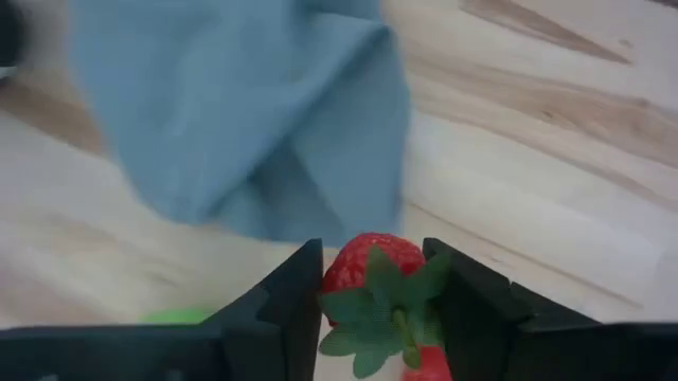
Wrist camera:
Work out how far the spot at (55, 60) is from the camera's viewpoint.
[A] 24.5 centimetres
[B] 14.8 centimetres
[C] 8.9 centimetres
A

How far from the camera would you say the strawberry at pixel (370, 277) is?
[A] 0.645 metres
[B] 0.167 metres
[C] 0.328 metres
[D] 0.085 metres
D

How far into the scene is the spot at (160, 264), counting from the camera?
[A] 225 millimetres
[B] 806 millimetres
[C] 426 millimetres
A

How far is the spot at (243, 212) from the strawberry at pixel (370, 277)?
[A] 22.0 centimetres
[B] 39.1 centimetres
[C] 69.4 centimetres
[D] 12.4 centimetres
D

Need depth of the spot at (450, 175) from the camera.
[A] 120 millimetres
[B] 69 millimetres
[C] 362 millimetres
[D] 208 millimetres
D

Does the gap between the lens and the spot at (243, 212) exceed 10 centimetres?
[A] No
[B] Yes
B

